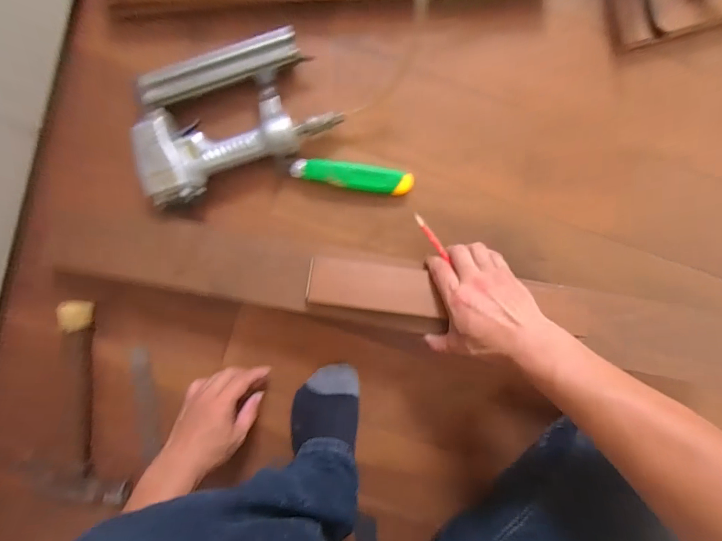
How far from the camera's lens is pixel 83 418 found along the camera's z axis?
550 millimetres

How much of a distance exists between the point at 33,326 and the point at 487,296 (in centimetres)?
60.1

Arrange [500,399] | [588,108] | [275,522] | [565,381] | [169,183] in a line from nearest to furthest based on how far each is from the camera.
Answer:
1. [275,522]
2. [565,381]
3. [169,183]
4. [588,108]
5. [500,399]

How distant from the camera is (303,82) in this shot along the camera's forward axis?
0.51 meters

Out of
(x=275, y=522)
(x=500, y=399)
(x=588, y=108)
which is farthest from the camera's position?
(x=500, y=399)

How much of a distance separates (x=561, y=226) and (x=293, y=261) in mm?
378

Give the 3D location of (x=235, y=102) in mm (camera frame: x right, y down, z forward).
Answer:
(-170, -227, 521)

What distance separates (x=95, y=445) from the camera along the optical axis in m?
0.55

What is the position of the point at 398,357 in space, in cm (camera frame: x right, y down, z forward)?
(5.9, 14.0, 61.6)

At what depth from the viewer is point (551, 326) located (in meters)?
0.39

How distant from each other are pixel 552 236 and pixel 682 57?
0.28 metres

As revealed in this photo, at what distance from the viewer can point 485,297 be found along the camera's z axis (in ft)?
1.35

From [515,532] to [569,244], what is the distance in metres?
0.37

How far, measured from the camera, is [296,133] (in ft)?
1.60

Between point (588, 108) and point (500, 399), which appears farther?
point (500, 399)

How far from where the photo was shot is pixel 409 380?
615 millimetres

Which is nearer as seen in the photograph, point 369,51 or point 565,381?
point 565,381

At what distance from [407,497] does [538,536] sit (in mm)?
201

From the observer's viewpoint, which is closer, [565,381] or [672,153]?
[565,381]

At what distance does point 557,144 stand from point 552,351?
1.010 feet

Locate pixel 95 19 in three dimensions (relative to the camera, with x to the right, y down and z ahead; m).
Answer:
(-0.339, -0.320, 0.492)

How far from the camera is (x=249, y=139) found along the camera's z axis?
49.1 centimetres

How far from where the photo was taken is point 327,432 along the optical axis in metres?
0.54
